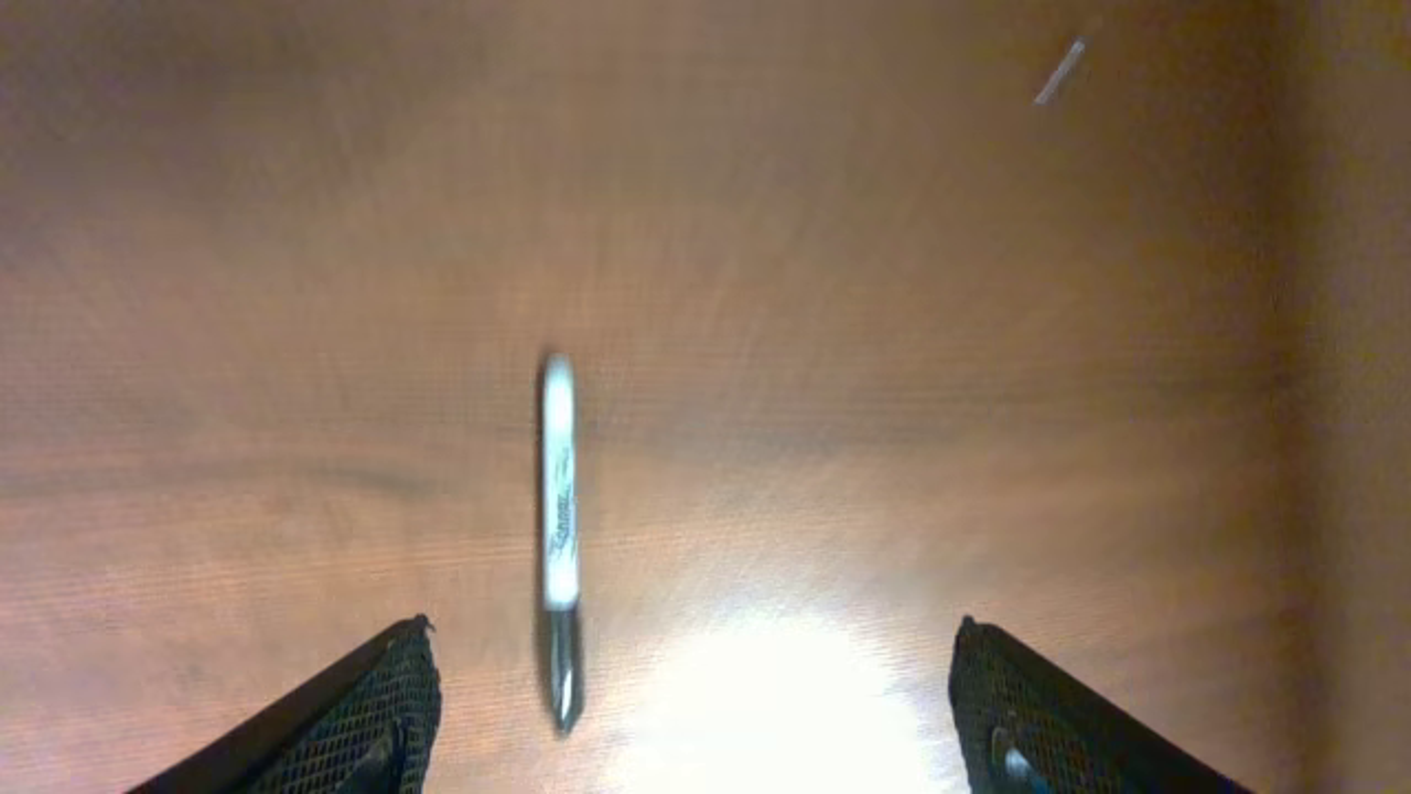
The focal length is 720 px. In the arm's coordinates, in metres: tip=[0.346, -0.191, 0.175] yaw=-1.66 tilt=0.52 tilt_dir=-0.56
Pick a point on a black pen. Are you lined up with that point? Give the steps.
Black pen: pixel (561, 499)
Spot straight below the gripper: (581, 499)
Offset right in the picture ≈ -0.008 m
Offset up in the picture ≈ 0.001 m
Picture right, in the arm's axes = (cos(yaw), sin(yaw)) = (cos(-1.66), sin(-1.66)) = (-0.089, -0.996)
Picture up, in the arm's axes = (-sin(yaw), cos(yaw)) = (0.996, -0.089)
Move = offset right · picture right + offset up · picture up = -0.008 · (-0.089, -0.996) + 0.001 · (0.996, -0.089) = (0.002, 0.008) m
Goal = tip + move = (0.346, -0.191) + (0.002, 0.008) = (0.348, -0.183) m
Length of the move = √(0.002² + 0.008²) = 0.008 m
Lined up (within 0.02 m)? 0.008 < 0.02, so yes
